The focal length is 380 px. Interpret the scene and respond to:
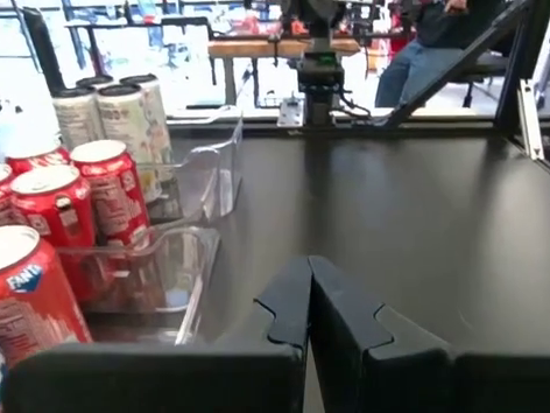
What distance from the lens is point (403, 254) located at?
0.424 metres

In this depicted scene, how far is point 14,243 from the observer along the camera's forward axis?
0.847 ft

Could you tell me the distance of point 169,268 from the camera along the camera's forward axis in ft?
1.313

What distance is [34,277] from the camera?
0.249 meters

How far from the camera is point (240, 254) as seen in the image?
0.428 metres

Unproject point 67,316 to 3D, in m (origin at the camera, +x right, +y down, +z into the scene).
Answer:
(-0.154, 0.082, 0.276)

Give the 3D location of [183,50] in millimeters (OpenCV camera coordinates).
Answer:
(-967, -1644, 3979)

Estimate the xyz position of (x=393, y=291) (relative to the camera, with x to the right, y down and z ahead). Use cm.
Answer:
(11.7, 8.4, 37.4)

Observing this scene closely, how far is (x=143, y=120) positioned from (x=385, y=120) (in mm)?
500

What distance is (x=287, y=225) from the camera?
0.480m

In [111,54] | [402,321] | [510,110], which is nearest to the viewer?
[402,321]

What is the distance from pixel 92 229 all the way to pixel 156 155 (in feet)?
0.646

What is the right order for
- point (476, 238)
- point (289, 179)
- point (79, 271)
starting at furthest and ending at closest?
1. point (289, 179)
2. point (476, 238)
3. point (79, 271)

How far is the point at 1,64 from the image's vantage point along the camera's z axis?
4.605 metres

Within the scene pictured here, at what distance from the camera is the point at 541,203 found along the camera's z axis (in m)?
0.521

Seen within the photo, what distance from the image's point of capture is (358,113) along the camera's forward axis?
31.31 inches

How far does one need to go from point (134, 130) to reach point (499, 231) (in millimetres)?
476

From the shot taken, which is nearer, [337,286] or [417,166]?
[337,286]

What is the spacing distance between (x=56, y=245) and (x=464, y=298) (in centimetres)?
38.3

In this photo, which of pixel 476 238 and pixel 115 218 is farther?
pixel 476 238

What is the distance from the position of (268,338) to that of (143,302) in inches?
13.16

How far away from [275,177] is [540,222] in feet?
1.199

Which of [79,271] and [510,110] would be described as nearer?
[79,271]
